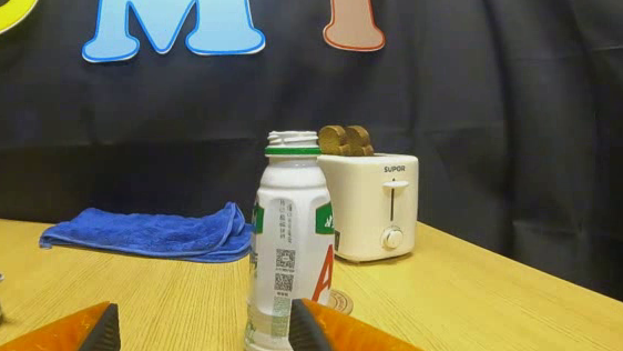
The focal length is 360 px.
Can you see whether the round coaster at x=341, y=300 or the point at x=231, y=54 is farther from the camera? That would be the point at x=231, y=54.
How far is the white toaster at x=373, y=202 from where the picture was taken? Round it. Close to 0.49 m.
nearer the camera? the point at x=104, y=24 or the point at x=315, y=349 I'd say the point at x=315, y=349.
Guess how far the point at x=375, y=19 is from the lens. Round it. That's 0.72 m.
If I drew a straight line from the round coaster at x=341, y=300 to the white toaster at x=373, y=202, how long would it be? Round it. Roughly 0.17 m in a straight line.
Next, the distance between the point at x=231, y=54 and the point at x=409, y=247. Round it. Looks like 0.50 m.
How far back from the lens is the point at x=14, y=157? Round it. I'd say 0.52 m.
